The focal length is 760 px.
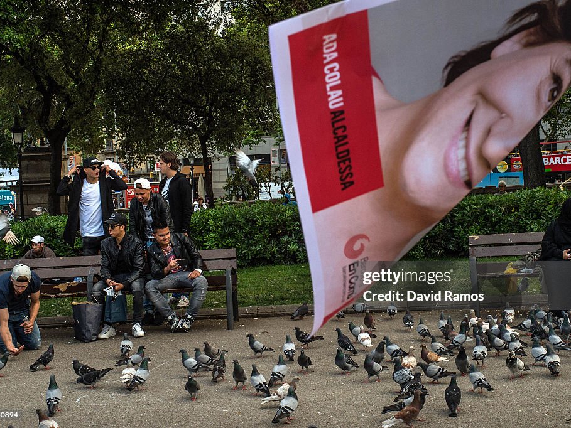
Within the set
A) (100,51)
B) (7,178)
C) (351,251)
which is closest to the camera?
(351,251)

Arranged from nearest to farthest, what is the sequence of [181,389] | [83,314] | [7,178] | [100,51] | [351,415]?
[351,415], [181,389], [83,314], [100,51], [7,178]

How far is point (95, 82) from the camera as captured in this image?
27126 mm

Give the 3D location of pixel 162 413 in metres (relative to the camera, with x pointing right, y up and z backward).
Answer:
(-0.99, -1.61, -6.13)

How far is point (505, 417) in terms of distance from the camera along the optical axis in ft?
18.7

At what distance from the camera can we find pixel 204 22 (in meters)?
27.6

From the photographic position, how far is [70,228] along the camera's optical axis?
10.7 m

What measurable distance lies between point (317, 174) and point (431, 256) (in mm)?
12827

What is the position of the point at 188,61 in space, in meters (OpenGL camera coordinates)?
(-3.52, 5.56, -27.74)

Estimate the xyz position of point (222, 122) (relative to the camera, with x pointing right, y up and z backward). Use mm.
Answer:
(-2325, 3383, -28236)

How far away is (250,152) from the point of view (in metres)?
64.1

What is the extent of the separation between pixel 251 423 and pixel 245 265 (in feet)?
28.4

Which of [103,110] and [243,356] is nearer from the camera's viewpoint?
[243,356]

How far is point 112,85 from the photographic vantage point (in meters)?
27.4

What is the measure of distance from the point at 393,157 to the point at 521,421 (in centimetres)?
435

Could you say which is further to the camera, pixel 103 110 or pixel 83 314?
pixel 103 110

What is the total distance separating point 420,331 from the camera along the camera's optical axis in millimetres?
8607

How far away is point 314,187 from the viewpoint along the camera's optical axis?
5.59 ft

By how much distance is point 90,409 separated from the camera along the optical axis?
6.34 m

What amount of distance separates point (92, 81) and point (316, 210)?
26726 millimetres

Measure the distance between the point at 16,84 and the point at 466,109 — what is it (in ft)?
96.7

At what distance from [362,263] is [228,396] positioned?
512 cm

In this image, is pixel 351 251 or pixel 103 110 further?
pixel 103 110
